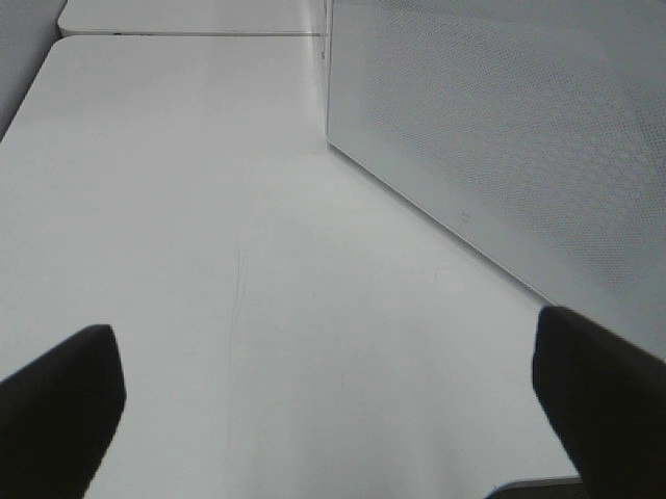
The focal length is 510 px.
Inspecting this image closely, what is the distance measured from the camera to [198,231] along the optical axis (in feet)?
1.523

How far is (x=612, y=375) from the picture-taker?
0.093 m

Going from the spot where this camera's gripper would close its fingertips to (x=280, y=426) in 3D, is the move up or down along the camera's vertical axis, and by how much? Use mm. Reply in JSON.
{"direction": "down", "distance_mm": 102}

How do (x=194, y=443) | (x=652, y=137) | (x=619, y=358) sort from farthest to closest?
(x=194, y=443)
(x=652, y=137)
(x=619, y=358)

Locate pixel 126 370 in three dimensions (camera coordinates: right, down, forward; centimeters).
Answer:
(-14.7, 10.4, 37.3)

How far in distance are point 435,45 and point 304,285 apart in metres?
0.211

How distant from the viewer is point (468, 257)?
1.459 ft

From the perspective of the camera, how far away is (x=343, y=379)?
369 millimetres

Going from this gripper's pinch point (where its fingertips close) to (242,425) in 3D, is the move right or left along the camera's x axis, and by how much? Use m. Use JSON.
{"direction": "left", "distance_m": 0.059}

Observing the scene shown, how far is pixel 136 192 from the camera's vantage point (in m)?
0.497

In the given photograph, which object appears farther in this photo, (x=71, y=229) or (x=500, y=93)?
(x=71, y=229)

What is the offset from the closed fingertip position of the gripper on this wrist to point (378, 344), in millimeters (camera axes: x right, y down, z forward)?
(36, 57, 267)

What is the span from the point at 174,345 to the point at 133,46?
0.460 m

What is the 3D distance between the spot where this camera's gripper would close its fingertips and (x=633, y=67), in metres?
0.247

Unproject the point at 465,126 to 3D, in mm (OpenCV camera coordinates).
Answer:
(100, -75, 384)

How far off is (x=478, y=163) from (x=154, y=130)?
353 mm

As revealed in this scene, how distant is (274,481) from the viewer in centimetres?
32.3

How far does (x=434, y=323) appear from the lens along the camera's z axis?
40.1 cm

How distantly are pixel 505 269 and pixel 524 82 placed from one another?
0.168 m

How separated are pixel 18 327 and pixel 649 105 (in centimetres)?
44.9

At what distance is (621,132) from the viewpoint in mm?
293

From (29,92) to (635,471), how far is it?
2.268ft

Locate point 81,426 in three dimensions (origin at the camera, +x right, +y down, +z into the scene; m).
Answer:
(-0.049, 0.040, 0.103)

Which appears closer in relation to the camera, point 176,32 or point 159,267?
point 159,267

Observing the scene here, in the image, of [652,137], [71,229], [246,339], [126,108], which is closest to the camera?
[652,137]

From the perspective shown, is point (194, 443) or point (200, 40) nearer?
point (194, 443)

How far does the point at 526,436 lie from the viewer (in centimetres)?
34.4
